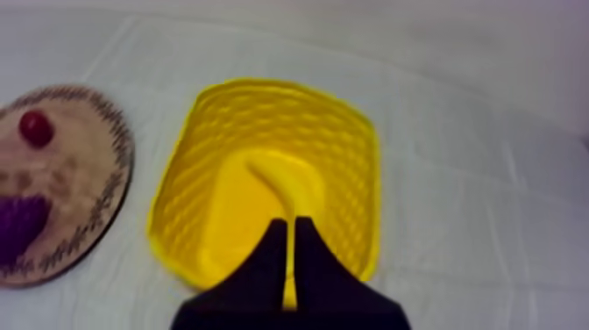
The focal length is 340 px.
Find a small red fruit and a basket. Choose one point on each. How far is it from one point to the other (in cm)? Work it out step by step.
Small red fruit: at (35, 126), depth ≈ 33.1 cm
Basket: at (274, 160), depth ≈ 40.2 cm
Gap across the image ≈ 30.9 cm
Depth gap = 40.2 - 33.1 = 7.1 cm
Total distance = √(gap across the image² + depth gap²) = √(30.9² + 7.1²) = 31.7 cm
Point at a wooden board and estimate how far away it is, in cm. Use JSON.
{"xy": [76, 171], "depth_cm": 34.3}
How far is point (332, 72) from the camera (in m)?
0.521
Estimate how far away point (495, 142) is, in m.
0.505
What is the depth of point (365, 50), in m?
0.553
